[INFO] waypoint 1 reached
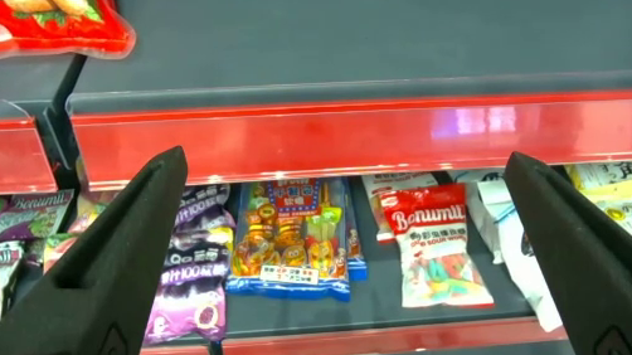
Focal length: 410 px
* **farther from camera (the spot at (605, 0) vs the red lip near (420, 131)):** The spot at (605, 0)
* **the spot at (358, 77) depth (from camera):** 0.221 metres
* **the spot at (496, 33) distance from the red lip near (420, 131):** 0.085 metres
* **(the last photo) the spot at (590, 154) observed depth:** 0.233 metres
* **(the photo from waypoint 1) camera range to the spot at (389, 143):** 0.221 metres
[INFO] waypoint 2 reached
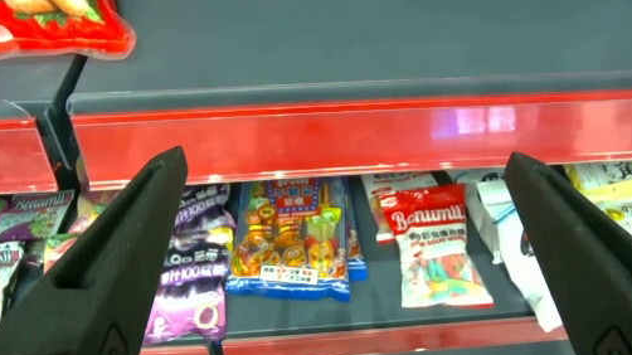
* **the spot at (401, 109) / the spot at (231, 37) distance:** 0.111 metres
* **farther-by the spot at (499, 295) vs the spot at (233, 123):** 0.161 metres
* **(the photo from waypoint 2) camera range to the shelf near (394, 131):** 0.218 metres
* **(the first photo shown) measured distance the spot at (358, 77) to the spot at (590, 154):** 0.141 metres
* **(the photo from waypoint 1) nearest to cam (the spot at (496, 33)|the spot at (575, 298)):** The spot at (575, 298)
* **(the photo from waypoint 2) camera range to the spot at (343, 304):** 0.346 metres
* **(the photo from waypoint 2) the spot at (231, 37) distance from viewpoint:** 0.245 metres
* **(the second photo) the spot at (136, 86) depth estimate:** 0.218 metres
